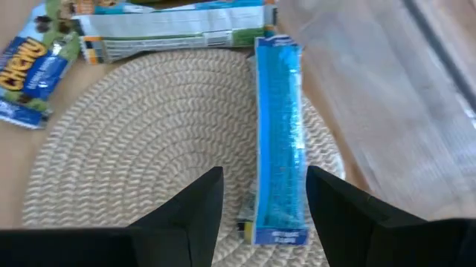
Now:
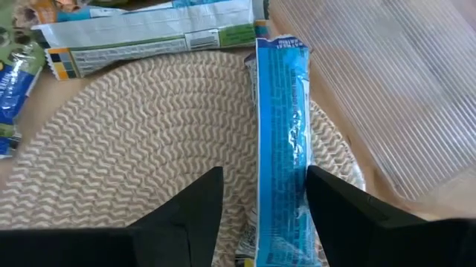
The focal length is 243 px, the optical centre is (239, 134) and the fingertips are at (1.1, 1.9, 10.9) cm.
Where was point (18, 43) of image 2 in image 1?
[59, 32]
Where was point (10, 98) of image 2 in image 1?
[48, 78]
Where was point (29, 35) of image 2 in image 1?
[69, 25]
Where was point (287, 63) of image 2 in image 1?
[282, 59]
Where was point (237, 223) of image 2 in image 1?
[234, 197]
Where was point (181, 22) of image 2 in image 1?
[201, 22]
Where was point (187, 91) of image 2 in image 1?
[198, 82]
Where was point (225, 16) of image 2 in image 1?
[239, 20]
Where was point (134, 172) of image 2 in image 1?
[149, 148]
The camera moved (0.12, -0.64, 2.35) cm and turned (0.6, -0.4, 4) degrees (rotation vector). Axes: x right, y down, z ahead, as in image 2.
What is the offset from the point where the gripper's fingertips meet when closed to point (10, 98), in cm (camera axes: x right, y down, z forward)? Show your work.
Match in image 1: (48, 78)
Lens distortion: small
Without the rotation = (48, 78) rotated by (-0.6, 0.4, -4) degrees = (48, 94)
Shift in x = 48 − 10 = 38 px
Pixels from centre = 48 − 239 = -191 px
Depth = (focal length × move right − pixels from centre × move ahead) ÷ shift = (243 × 0.12 − (-191) × 2.35) ÷ 38 = (29.16 − (-448.85)) ÷ 38 = 478.01 ÷ 38 = 12.6 cm
Right of the camera = (x − centre x) × depth ÷ focal length = (10 − 239) × 12.6 ÷ 243 = -11.9 cm
Down from the camera = (y − centre y) × depth ÷ focal length = (98 − 134) × 12.6 ÷ 243 = -1.9 cm
From the fingertips = (right, down, depth) − fingertips = (-11.9, -1.9, 12.6) − (1.1, 1.9, 10.9) = (-13.0, -3.8, 1.7) cm
Would the fingertips close on that exact spot? no
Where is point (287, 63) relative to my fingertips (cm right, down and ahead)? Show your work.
Match in image 1: (282, 59)
Lens distortion: small
Without the rotation = (282, 59) rotated by (-0.6, 0.4, -4) degrees = (278, 59)
Shift in x = 278 − 287 = -9 px, too small to triangulate
Depth by eye ≈ 12.0 cm
Right of the camera = (x − centre x) × depth ÷ focal length = (287 − 239) × 12.0 ÷ 243 = 2.4 cm
Down from the camera = (y − centre y) × depth ÷ focal length = (63 − 134) × 12.0 ÷ 243 = -3.5 cm
From the fingertips = (right, down, depth) − fingertips = (2.4, -3.5, 12.0) − (1.1, 1.9, 10.9) = (1.3, -5.4, 1.1) cm
Would the fingertips close on that exact spot? no
